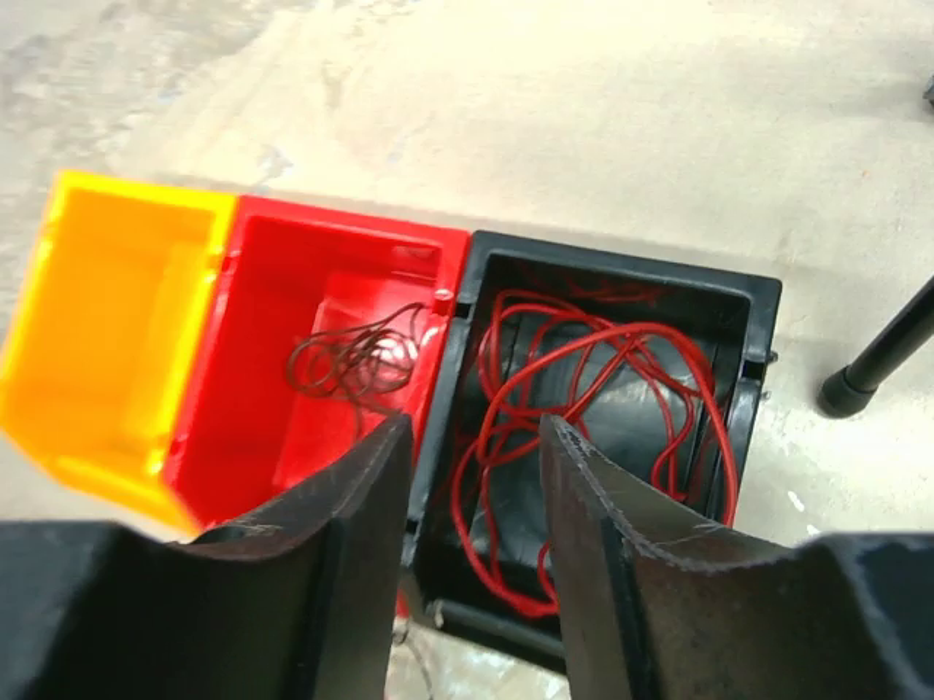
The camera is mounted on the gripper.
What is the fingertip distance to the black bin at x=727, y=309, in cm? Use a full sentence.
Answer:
The distance from the fingertips to the black bin at x=727, y=309 is 13.0 centimetres.
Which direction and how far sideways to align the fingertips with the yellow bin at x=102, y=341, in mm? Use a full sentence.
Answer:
The horizontal offset in the image from the tool tip to the yellow bin at x=102, y=341 is 225 millimetres left.
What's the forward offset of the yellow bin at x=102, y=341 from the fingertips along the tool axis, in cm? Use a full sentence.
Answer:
The fingertips would draw even with the yellow bin at x=102, y=341 after a forward move of 14.5 centimetres.
